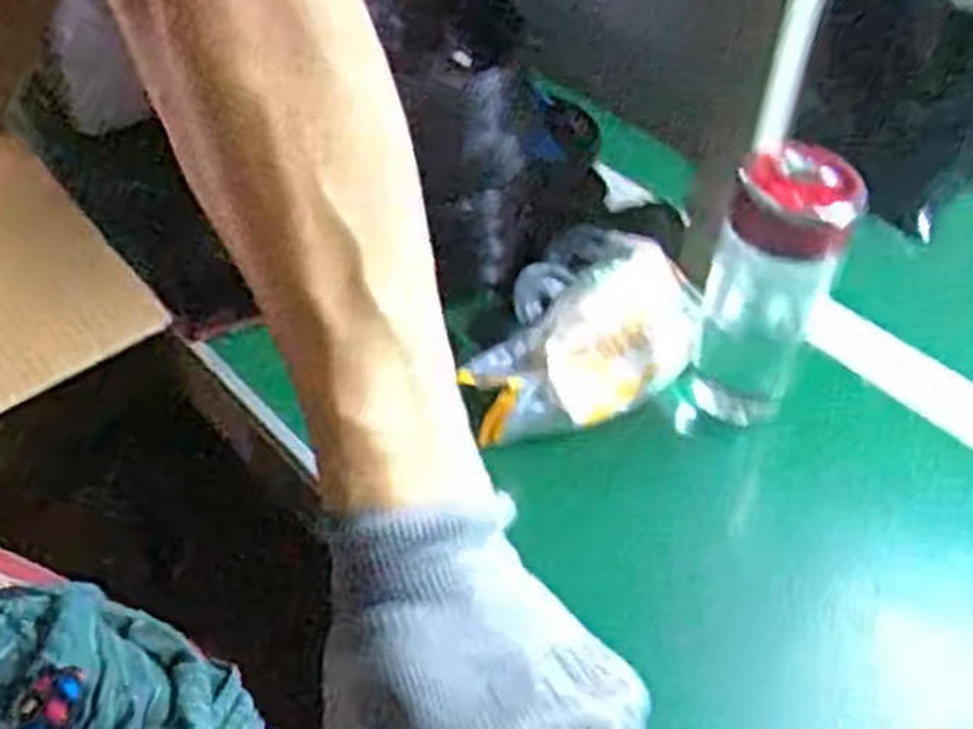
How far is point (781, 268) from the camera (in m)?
0.574
